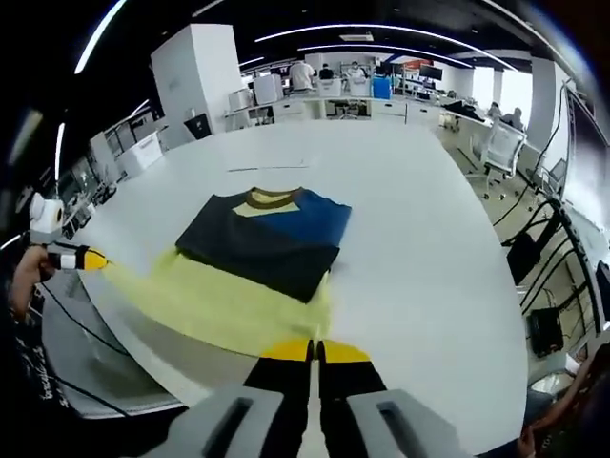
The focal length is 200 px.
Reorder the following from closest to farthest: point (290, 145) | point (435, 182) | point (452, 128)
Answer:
point (435, 182) → point (290, 145) → point (452, 128)

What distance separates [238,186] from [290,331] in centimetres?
41.8

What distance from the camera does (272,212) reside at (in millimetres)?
383

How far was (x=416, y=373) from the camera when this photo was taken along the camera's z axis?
0.170 meters

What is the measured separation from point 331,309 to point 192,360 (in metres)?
0.204

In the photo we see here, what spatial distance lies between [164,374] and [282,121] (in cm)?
253.4

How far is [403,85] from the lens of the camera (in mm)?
4428

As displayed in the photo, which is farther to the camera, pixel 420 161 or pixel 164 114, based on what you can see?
pixel 164 114

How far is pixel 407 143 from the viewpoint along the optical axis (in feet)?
2.025

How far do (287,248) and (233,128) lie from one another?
2.987 meters

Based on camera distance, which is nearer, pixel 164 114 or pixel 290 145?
pixel 290 145

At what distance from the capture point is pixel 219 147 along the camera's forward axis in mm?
836

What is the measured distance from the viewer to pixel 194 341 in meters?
0.222

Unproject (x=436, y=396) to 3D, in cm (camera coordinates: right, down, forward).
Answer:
(13.7, 16.8, 14.4)

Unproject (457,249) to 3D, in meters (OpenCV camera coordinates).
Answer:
(0.247, 0.007, 0.279)

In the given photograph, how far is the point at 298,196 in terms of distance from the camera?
0.409m

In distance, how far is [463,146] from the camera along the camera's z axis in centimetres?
231.5
